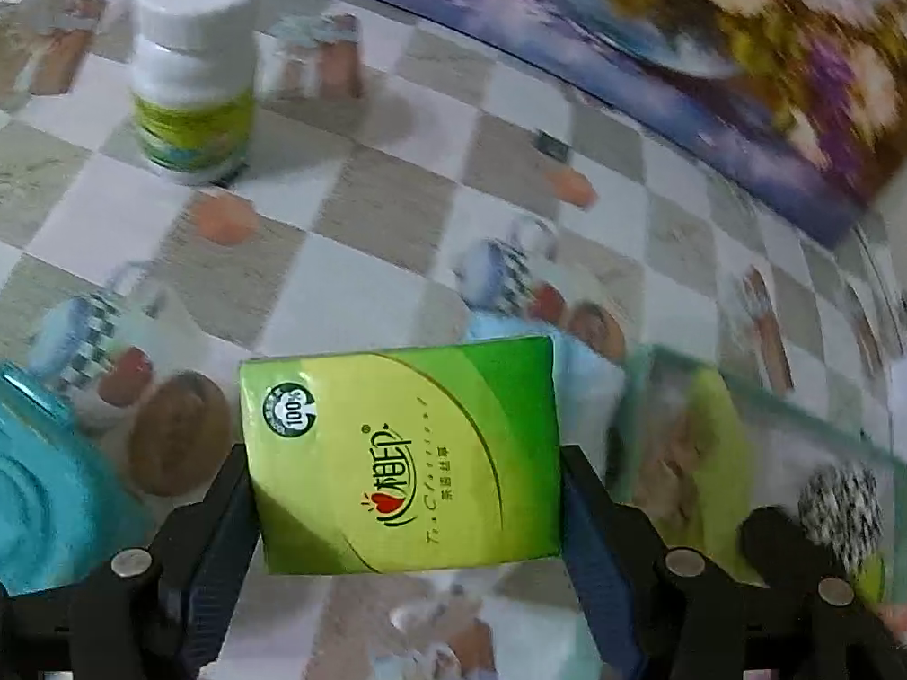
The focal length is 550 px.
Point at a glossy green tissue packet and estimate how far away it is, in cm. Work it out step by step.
Position in the image: (405, 457)
Opposite edges: (252, 474), (561, 447)
Apparent size = √((561 − 252)² + (474 − 447)²) = 310 px
Real size ≈ 6.1 cm
Depth = focal length × real size ÷ apparent size = 550 × 6.1 ÷ 310 = 10.8 cm
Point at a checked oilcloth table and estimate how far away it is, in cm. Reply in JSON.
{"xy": [405, 201], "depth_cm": 28.2}
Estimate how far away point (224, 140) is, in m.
0.230
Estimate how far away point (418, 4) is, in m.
0.356
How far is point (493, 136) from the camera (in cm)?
32.2
